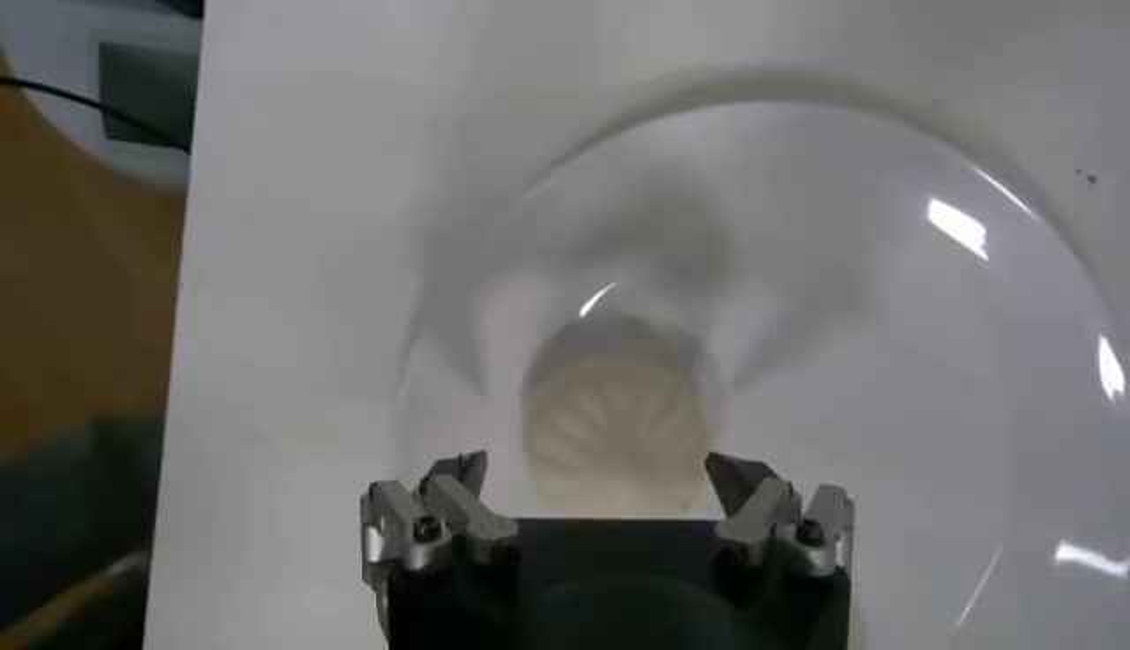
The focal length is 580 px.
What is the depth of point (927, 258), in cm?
25.0
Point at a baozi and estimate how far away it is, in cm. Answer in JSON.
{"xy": [618, 415], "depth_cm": 25.3}
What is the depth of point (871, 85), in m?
0.25
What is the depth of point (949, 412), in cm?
26.2
